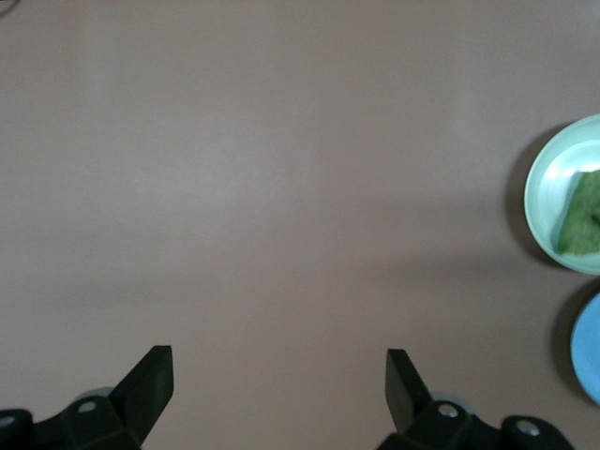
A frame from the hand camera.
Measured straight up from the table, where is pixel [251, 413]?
roughly 0.000 meters
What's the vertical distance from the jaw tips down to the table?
roughly 0.352 meters
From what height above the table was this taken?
roughly 0.508 meters
